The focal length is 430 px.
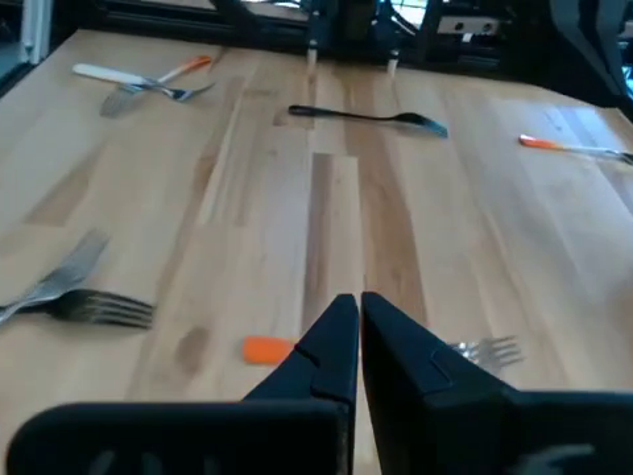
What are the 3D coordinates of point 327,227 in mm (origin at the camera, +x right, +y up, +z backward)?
(9, 8, -351)

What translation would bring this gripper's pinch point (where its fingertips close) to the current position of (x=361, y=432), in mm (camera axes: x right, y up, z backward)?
(15, -91, -131)

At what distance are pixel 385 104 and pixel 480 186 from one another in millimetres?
163

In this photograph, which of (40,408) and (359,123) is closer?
(40,408)

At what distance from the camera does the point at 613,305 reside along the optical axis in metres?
0.327

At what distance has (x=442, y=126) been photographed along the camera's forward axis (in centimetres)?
48.6

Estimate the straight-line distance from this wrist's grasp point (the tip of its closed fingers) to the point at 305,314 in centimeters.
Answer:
18.5

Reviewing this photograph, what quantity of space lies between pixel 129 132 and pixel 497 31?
13.02 inches

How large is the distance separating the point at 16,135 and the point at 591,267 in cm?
51.9

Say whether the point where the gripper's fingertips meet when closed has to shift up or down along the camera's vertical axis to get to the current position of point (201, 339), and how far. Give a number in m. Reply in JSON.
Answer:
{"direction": "down", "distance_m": 0.046}

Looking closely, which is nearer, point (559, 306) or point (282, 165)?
point (559, 306)

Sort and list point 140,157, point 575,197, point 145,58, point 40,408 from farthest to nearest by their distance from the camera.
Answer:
point 145,58
point 575,197
point 140,157
point 40,408

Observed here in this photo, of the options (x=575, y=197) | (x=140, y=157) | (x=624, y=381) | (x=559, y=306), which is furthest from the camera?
(x=575, y=197)

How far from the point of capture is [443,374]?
6.5 cm

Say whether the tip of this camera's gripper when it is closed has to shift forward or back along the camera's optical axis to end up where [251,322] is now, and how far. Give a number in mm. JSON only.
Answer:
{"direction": "forward", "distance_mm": 172}

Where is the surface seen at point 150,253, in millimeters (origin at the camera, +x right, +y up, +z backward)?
(-121, -12, -312)

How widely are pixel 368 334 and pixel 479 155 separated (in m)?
0.417

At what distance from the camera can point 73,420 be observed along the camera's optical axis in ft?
0.114

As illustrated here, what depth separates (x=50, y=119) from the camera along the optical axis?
0.414 metres

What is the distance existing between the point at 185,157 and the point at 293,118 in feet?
0.429

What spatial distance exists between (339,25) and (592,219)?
381 millimetres

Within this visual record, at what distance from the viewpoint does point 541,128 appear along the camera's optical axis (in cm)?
50.8

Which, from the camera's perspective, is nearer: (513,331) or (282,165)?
(513,331)

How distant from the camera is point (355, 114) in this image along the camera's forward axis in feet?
1.592

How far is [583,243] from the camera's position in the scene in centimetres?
37.3

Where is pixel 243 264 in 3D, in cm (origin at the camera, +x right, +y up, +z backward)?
(-5.4, -2.0, -31.5)

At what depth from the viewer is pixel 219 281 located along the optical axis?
0.990 ft
